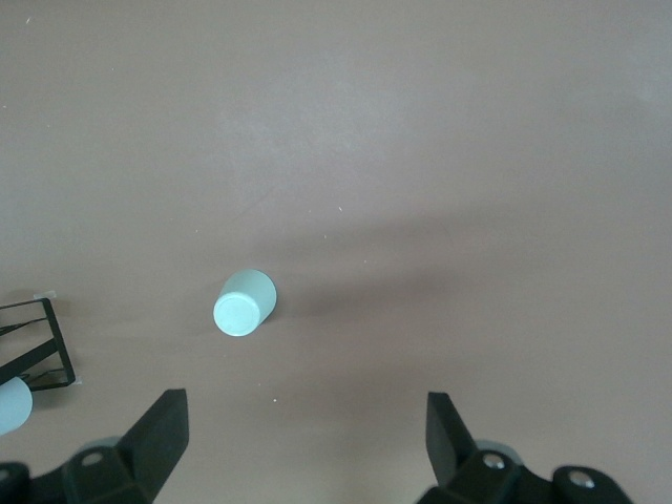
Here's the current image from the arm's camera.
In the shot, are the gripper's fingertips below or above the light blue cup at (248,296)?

below

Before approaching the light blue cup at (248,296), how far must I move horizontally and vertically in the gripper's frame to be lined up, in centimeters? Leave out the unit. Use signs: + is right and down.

[-9.4, 2.9]

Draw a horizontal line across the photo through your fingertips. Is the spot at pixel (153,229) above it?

yes

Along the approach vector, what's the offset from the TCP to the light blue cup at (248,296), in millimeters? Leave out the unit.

321

